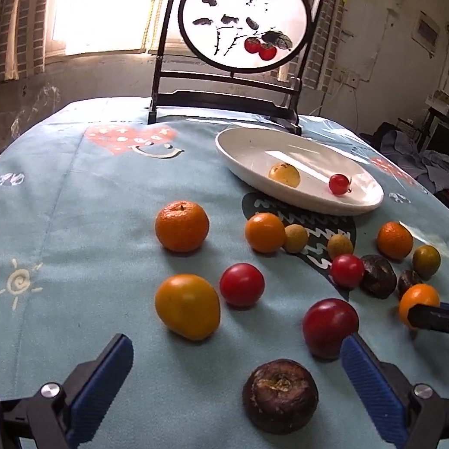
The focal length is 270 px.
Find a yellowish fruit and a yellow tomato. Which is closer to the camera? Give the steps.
Yellowish fruit: pixel (284, 175), depth ~ 29.4 cm
Yellow tomato: pixel (187, 306), depth ~ 14.4 cm
Comparison: 14.4 < 29.4
Closer to the camera: yellow tomato
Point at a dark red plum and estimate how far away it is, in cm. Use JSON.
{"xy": [329, 328], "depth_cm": 15.1}
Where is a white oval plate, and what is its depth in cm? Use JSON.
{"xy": [258, 153], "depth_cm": 40.9}
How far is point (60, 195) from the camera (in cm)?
23.1
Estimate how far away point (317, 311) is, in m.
0.160
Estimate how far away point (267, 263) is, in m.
0.226
